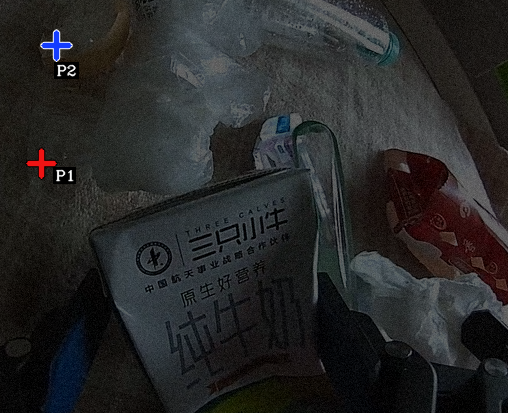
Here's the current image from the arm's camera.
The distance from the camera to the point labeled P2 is 4.5 inches.
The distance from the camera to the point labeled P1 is 4.9 inches.
